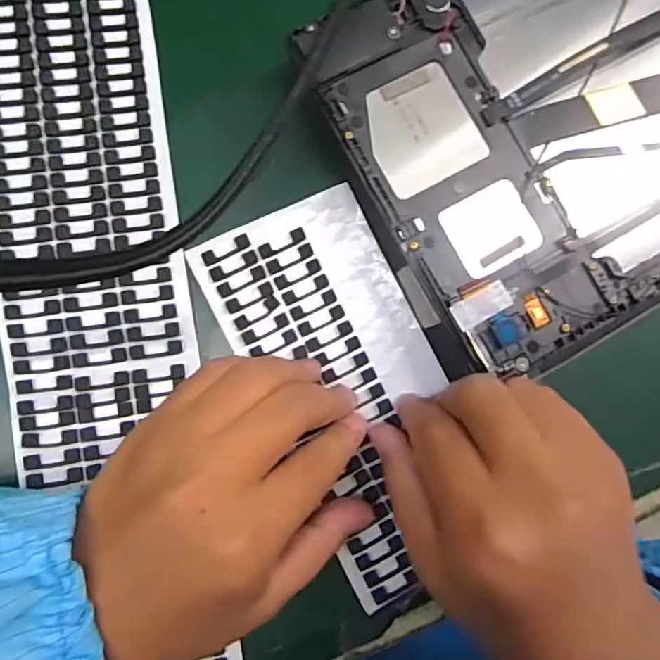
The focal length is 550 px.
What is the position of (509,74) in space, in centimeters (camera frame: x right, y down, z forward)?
(6.7, -9.6, 21.0)

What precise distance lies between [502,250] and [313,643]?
16.3 cm

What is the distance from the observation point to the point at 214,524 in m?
0.15

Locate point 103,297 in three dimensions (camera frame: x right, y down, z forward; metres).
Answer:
(-0.085, -0.012, 0.207)

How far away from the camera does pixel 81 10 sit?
0.22m

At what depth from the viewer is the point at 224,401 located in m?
0.17

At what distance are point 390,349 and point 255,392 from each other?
0.07 m

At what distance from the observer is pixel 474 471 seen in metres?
0.17

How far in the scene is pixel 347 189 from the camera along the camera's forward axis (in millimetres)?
223

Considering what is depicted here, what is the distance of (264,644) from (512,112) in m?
0.22

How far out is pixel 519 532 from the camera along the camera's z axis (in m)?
0.15

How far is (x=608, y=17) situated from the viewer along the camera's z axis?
218 mm

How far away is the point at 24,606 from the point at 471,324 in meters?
0.16

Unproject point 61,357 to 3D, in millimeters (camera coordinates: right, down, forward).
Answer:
(-101, 10, 207)

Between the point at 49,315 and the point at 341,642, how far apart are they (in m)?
0.17

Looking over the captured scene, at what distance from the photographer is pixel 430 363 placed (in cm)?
22.3

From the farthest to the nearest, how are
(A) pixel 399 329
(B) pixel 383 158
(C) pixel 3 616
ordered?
1. (A) pixel 399 329
2. (B) pixel 383 158
3. (C) pixel 3 616

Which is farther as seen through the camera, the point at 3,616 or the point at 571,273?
the point at 571,273

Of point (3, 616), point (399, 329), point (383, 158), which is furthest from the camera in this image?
point (399, 329)

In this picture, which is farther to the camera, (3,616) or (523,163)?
(523,163)

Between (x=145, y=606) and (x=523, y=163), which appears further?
(x=523, y=163)

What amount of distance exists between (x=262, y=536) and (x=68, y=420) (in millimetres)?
96

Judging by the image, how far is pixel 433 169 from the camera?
0.672 feet
